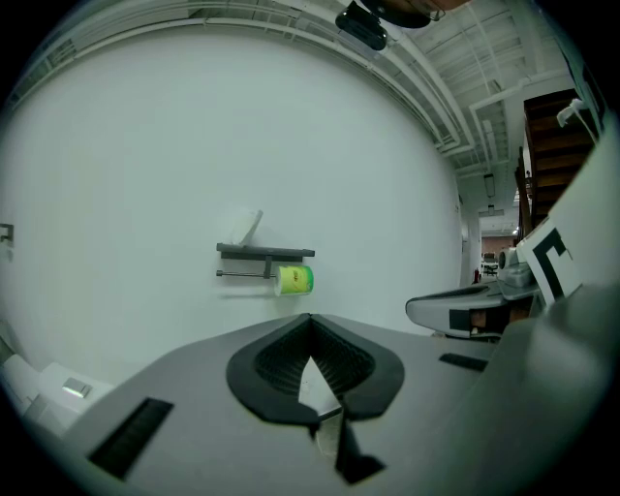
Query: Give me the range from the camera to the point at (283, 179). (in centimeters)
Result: 51.2 centimeters
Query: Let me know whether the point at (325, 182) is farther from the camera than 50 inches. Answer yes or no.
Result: No
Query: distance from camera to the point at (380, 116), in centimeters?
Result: 79.0 centimeters
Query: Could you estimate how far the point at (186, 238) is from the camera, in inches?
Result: 15.0 inches
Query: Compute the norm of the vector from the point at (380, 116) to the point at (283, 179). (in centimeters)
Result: 96.3 centimeters
